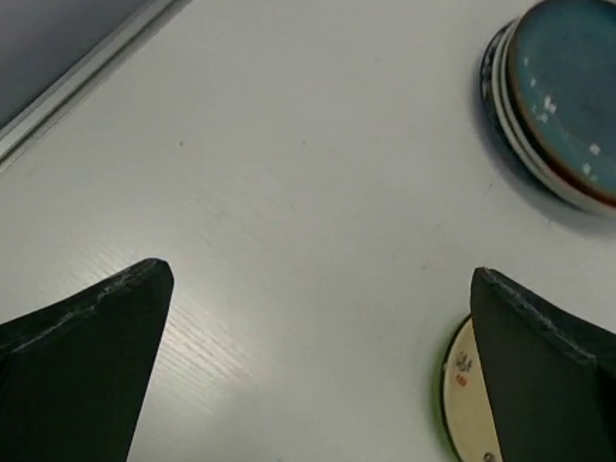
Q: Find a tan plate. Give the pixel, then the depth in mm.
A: x=470, y=413, 402 mm
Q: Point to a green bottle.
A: There isn't a green bottle in this view.
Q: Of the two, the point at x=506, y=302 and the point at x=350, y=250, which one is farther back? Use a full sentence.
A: Depth comparison of the point at x=506, y=302 and the point at x=350, y=250: the farther is the point at x=350, y=250.
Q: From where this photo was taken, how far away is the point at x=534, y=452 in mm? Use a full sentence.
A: In camera coordinates, the point at x=534, y=452 has a depth of 99 mm.
